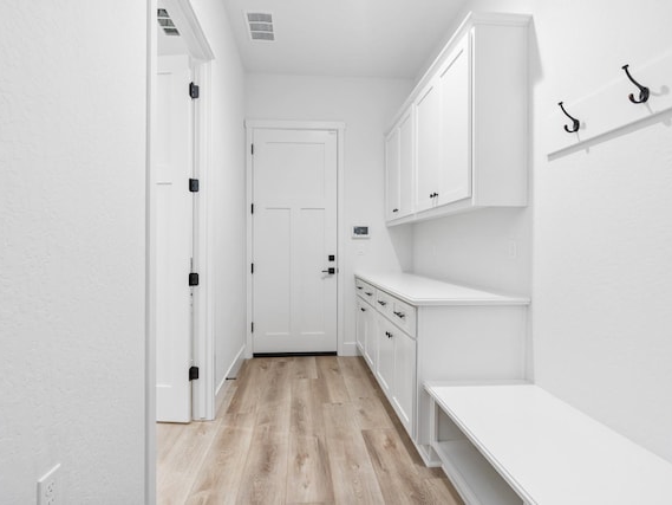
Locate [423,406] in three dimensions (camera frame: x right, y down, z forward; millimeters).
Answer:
(452, 798, 2024)

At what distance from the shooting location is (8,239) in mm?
730

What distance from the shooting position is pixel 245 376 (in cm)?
339

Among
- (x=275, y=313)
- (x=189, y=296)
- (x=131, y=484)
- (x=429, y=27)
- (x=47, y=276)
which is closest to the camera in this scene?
(x=47, y=276)

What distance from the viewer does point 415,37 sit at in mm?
3323

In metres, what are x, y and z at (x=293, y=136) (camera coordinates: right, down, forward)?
(-0.44, -1.19, 3.98)

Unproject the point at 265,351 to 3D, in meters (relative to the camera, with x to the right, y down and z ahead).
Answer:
(-0.73, 1.02, 3.97)

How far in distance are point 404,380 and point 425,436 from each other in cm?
30

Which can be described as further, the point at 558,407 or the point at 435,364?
the point at 435,364

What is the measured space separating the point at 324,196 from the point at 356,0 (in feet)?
5.80

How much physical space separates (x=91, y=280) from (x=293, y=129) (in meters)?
3.26

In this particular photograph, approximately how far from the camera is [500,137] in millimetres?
2034

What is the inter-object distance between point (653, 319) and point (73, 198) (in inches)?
69.0

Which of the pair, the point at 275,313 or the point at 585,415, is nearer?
the point at 585,415

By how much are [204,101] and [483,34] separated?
1.64 m

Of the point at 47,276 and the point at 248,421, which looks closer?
the point at 47,276

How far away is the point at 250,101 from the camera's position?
3950 mm

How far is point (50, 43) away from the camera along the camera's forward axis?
0.83m

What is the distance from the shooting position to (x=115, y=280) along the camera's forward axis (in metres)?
1.14

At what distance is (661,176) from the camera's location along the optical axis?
1266 mm

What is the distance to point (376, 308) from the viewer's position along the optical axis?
9.83 ft

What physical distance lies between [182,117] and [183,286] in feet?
3.43

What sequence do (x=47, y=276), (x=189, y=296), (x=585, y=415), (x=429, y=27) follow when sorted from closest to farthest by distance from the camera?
(x=47, y=276) → (x=585, y=415) → (x=189, y=296) → (x=429, y=27)
